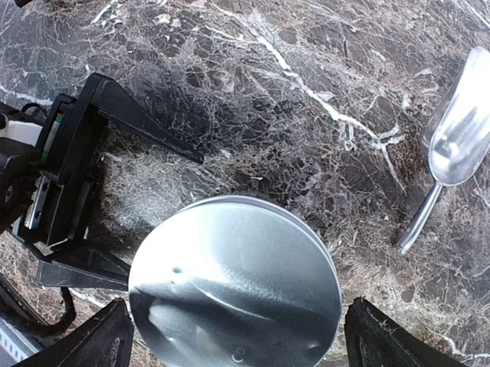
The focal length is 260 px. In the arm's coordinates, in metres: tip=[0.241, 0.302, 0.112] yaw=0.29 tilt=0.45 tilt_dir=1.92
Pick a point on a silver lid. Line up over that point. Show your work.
Silver lid: at (233, 284)
Going straight down, the gripper lands at: (238, 316)
Gap right in the picture: about -0.001 m
Gap up in the picture: about 0.016 m
Picture right, in the arm's axes = (cos(yaw), sin(yaw)) = (cos(0.29), sin(0.29)) = (0.958, 0.286)
Picture up, in the arm's axes = (-sin(yaw), cos(yaw)) = (-0.286, 0.958)
Move = gap right * picture right + gap up * picture up = -0.001 * (0.958, 0.286) + 0.016 * (-0.286, 0.958) = (-0.006, 0.015) m
New position = tip + move = (0.241, 0.302) + (-0.006, 0.015) = (0.235, 0.317) m
Distance to move = sqrt((-0.006)^2 + 0.015^2) = 0.016 m
Lined up before moving (within 0.02 m)? 0.016 < 0.02, so yes
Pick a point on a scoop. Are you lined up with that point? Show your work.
Scoop: at (455, 144)
Going straight down, the gripper lands at: (238, 316)
Gap right in the picture: about 0.166 m
Gap up in the picture: about 0.081 m
Picture right, in the arm's axes = (cos(yaw), sin(yaw)) = (cos(0.29), sin(0.29)) = (0.958, 0.286)
Picture up, in the arm's axes = (-sin(yaw), cos(yaw)) = (-0.286, 0.958)
Move = gap right * picture right + gap up * picture up = 0.166 * (0.958, 0.286) + 0.081 * (-0.286, 0.958) = (0.136, 0.125) m
New position = tip + move = (0.241, 0.302) + (0.136, 0.125) = (0.377, 0.427) m
Distance to move = sqrt(0.136^2 + 0.125^2) = 0.185 m
Lined up (within 0.02 m)? 0.185 >= 0.02, so no
